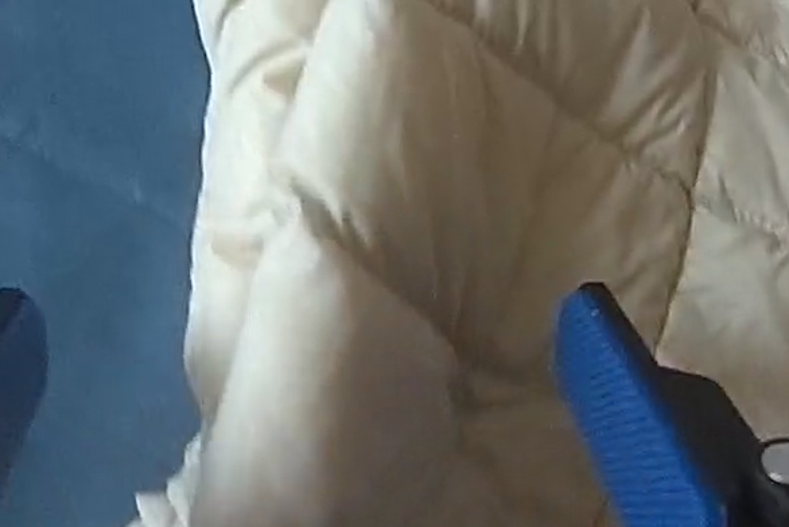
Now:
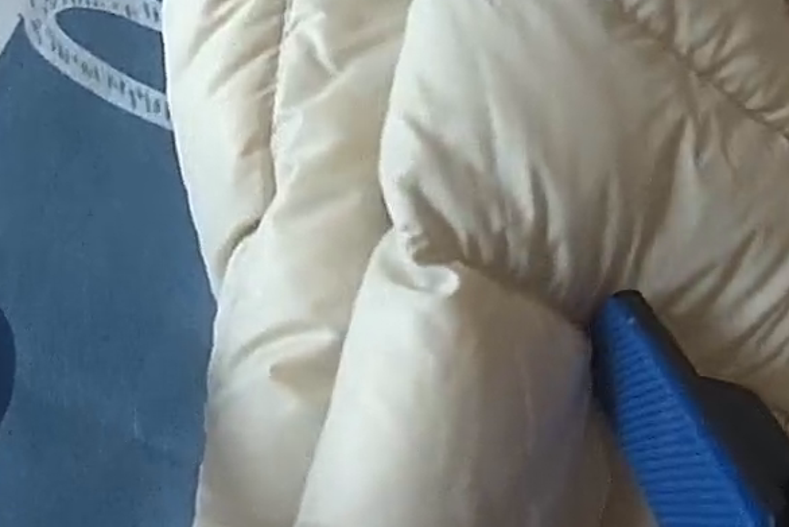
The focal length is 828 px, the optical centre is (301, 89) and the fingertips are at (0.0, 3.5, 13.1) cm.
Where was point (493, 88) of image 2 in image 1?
out of view
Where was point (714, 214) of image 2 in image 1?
out of view
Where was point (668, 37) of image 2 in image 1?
out of view
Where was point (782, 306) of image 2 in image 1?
[669, 93]
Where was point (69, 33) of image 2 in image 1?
out of view
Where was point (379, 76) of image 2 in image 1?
out of view
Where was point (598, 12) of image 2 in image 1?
out of view
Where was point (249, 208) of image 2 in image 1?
out of view
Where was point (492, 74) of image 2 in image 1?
out of view
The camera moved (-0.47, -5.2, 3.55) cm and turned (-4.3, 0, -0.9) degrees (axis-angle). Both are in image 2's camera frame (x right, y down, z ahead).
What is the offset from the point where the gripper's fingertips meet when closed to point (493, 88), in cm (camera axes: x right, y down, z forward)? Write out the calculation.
Same point in image 1: out of view, so can't triangulate
Depth by eye ≈ 11.6 cm
Right of the camera = (x - centre x) * depth / focal length = (493 - 301) * 11.6 / 828 = 2.7 cm
Down from the camera = (y - centre y) * depth / focal length = (88 - 89) * 11.6 / 828 = 0.0 cm
Offset = (right, down, depth) - fingertips = (2.7, 0.0, 11.6) - (0.0, 3.5, 13.1) = (2.7, -3.5, -1.5) cm
Between the fingers? no
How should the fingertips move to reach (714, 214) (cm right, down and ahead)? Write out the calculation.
Same point in image 1: out of view, so can't triangulate
Depth by eye ≈ 12.0 cm
Right of the camera ≈ 6.6 cm
Down from the camera ≈ 2.0 cm
Offset = (right, down, depth) - fingertips = (6.6, 2.0, 12.0) - (0.0, 3.5, 13.1) = (6.6, -1.5, -1.1) cm
Between the fingers? no
